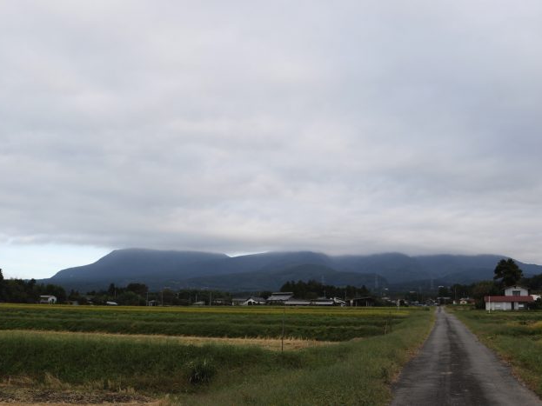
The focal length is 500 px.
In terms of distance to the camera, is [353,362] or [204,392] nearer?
[353,362]

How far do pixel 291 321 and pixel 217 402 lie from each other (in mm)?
43552

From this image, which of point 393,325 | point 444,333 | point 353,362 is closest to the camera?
point 353,362

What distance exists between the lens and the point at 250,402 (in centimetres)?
1391

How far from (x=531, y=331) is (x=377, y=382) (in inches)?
1323

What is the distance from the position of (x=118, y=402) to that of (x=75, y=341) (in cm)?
1057

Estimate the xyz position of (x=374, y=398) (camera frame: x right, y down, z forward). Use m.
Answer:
(3.00, 5.68, 14.46)

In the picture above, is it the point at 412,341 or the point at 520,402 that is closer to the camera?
the point at 520,402

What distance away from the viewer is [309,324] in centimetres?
5444

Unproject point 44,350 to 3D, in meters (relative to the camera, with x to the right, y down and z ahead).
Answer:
(-13.11, 8.60, 29.42)

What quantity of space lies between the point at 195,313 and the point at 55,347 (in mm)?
46510

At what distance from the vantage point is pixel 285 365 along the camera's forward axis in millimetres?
24702

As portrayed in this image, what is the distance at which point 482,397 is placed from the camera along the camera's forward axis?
606 inches

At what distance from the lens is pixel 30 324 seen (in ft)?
176

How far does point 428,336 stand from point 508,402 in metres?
28.3

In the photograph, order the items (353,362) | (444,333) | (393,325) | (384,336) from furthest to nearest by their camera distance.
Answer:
(393,325), (444,333), (384,336), (353,362)

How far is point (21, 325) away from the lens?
2085 inches

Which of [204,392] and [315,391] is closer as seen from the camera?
[315,391]

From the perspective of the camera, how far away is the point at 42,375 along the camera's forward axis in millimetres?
28144

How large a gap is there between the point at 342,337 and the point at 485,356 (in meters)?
20.8

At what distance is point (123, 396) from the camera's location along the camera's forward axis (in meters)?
22.6

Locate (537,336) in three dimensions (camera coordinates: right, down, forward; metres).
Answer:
(21.97, 11.01, 40.89)

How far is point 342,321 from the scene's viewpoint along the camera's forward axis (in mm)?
59243
